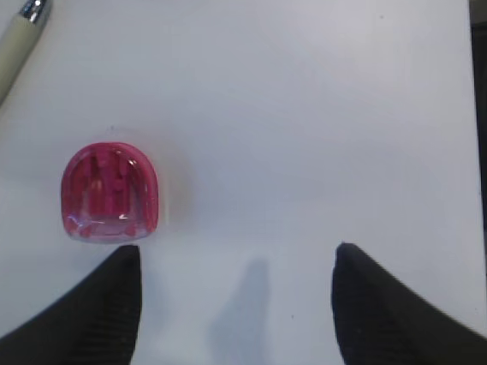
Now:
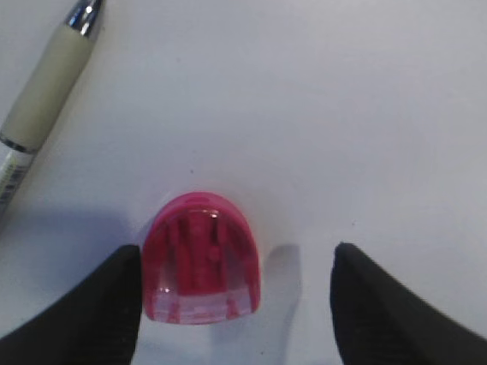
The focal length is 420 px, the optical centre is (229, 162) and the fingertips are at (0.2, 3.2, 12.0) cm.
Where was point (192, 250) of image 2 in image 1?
[102, 181]
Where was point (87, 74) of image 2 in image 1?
[37, 52]
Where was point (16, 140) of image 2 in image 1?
out of view
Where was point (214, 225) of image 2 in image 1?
[118, 162]
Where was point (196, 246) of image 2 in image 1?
[104, 178]
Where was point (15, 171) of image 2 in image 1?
out of view
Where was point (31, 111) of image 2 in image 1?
out of view
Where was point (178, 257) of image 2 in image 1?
[90, 186]
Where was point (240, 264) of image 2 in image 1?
[141, 196]
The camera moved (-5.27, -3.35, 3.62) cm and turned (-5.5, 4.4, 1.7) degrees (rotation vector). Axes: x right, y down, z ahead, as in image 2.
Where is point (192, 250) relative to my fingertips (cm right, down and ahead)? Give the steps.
Match in image 1: (102, 181)
Lens distortion: small
Without the rotation = (102, 181) rotated by (5.5, -4.4, -1.7) degrees = (66, 145)
Shift in x = 66 − 192 = -126 px
Pixels from centre = 66 − 229 = -163 px
Depth = (focal length × move right − pixels from centre × move ahead) ÷ shift = (420 × (-5.27) − (-163) × 3.62) ÷ (-126) = (-2213.4 − (-590.06)) ÷ (-126) = -1623.34 ÷ (-126) = 12.9 cm
Right of the camera = (x − centre x) × depth ÷ focal length = (192 − 229) × 12.9 ÷ 420 = -1.1 cm
Down from the camera = (y − centre y) × depth ÷ focal length = (250 − 162) × 12.9 ÷ 420 = 2.7 cm
Offset = (right, down, depth) − fingertips = (-1.1, 2.7, 12.9) − (0.2, 3.2, 12.0) = (-1.3, -0.5, 0.9) cm
Between the fingers? maybe
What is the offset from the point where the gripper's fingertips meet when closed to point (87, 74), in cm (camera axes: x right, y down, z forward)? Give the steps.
Match in image 1: (37, 52)
Lens distortion: small
Without the rotation = (37, 52) rotated by (5.5, -4.4, -1.7) degrees = (-14, 9)
Shift in x = -14 − 87 = -101 px
Pixels from centre = -14 − 229 = -243 px
Depth = (focal length × move right − pixels from centre × move ahead) ÷ shift = (420 × (-5.27) − (-243) × 3.62) ÷ (-101) = (-2213.4 − (-879.66)) ÷ (-101) = -1333.74 ÷ (-101) = 13.2 cm
Right of the camera = (x − centre x) × depth ÷ focal length = (87 − 229) × 13.2 ÷ 420 = -4.5 cm
Down from the camera = (y − centre y) × depth ÷ focal length = (74 − 162) × 13.2 ÷ 420 = -2.8 cm
Offset = (right, down, depth) − fingertips = (-4.5, -2.8, 13.2) − (0.2, 3.2, 12.0) = (-4.7, -6.0, 1.2) cm
Between the fingers? no
